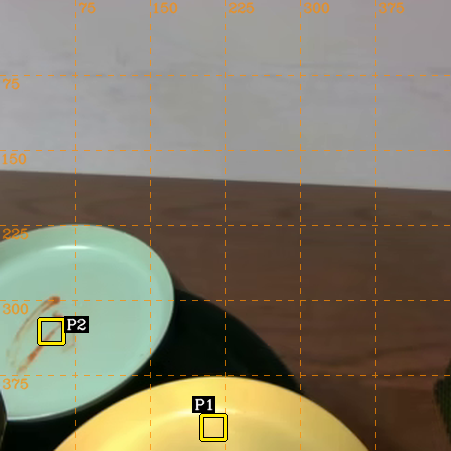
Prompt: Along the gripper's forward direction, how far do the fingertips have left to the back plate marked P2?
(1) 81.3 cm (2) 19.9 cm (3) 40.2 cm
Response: 2

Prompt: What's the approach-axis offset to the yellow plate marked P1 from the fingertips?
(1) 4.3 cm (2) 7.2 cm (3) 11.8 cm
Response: 3

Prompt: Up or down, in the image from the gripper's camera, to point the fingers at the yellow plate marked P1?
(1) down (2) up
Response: 1

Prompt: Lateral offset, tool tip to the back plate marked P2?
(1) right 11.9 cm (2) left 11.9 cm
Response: 2

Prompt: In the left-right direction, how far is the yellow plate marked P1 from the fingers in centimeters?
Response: Right 0.2 cm.

